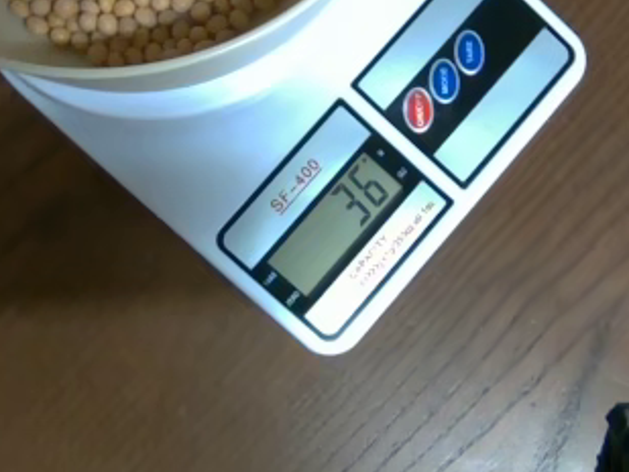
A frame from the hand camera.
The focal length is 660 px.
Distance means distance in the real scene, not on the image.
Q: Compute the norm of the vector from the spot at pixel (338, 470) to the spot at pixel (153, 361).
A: about 80 millimetres
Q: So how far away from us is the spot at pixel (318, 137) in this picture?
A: about 237 millimetres
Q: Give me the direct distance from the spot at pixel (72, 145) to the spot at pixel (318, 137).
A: about 97 millimetres
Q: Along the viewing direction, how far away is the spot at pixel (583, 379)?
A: about 253 millimetres
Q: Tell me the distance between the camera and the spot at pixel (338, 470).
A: about 246 millimetres
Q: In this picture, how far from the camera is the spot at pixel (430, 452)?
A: about 248 millimetres
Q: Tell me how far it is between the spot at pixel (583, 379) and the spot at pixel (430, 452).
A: about 64 millimetres
